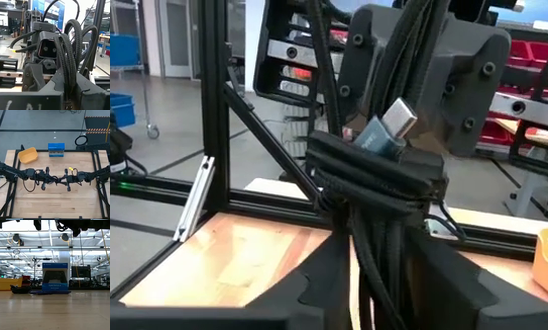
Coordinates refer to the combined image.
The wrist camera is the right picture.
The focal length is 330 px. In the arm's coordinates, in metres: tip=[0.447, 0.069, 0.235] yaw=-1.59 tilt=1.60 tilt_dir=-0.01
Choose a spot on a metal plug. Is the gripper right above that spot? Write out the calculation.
Metal plug: pixel (397, 119)
Going straight down, the gripper lands at: (375, 238)
Gap right in the image ≈ 0.002 m
Gap up in the image ≈ -0.004 m
Image right, in the arm's axes = (cos(yaw), sin(yaw)) = (cos(-1.59), sin(-1.59)) = (-0.019, -1.000)
Image up, in the arm's axes = (-sin(yaw), cos(yaw)) = (1.000, -0.019)
Move = gap right × image right + gap up × image up = 0.002 × (-0.019, -1.000) + (-0.004) × (1.000, -0.019) = (-0.004, -0.002) m
New position = tip + move = (0.447, 0.069) + (-0.004, -0.002) = (0.443, 0.067) m
Length of the move = √((-0.004)² + (-0.002)²) = 0.004 m
Lined up (within 0.02 m)? 0.004 < 0.02, so yes
